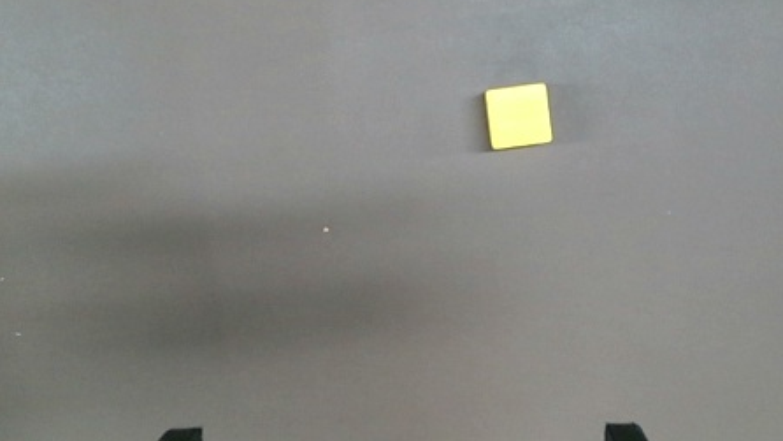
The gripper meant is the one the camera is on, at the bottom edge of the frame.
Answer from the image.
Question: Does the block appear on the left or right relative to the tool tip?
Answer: Right.

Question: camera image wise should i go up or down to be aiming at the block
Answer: Up.

